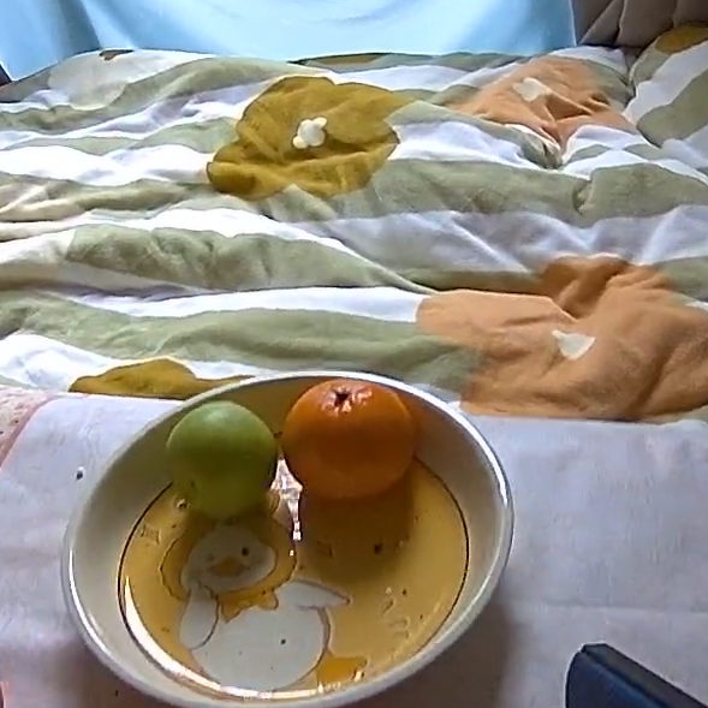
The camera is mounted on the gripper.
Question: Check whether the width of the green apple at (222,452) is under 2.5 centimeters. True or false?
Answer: False.

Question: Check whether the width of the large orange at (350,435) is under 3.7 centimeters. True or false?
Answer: False.

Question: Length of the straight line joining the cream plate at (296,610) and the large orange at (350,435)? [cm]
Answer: 8.2

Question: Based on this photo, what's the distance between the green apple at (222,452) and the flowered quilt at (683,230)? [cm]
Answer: 62.0

